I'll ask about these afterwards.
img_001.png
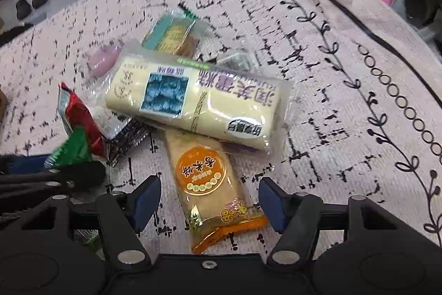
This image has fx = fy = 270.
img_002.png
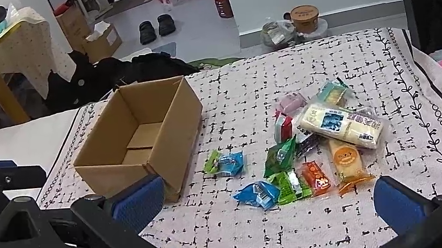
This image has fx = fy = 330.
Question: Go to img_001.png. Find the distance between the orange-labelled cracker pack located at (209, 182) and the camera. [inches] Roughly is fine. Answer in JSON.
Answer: {"result_in": 6}

